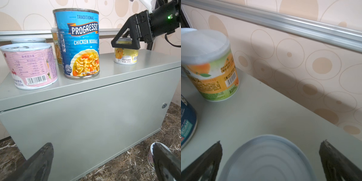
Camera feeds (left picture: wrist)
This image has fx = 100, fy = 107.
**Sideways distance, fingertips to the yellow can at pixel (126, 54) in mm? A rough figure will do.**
right: 68

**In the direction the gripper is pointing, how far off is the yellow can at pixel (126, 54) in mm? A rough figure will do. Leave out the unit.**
234

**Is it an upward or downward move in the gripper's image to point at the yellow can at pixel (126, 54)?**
up

